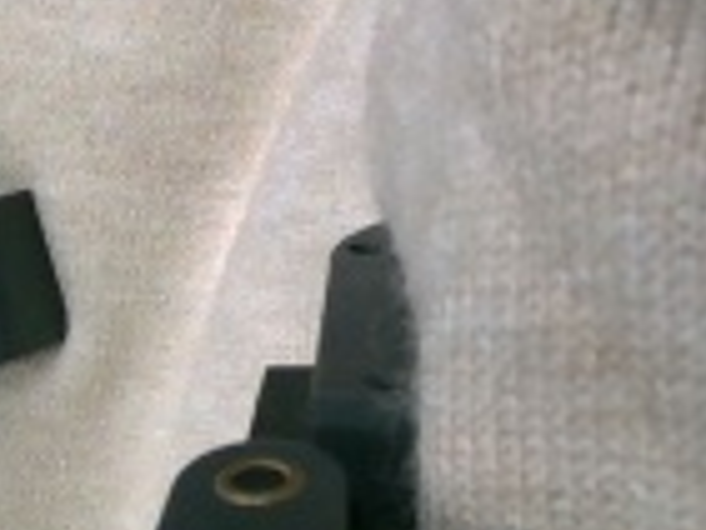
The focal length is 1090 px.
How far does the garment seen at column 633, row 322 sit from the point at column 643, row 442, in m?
0.007 m
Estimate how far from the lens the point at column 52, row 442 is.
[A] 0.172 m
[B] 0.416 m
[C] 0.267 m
A
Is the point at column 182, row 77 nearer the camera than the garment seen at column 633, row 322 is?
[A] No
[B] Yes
A
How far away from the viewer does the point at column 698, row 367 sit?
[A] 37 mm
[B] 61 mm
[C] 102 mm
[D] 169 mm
B
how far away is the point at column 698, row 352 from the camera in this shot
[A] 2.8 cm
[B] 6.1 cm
B
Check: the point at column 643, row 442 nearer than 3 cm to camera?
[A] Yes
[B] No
B
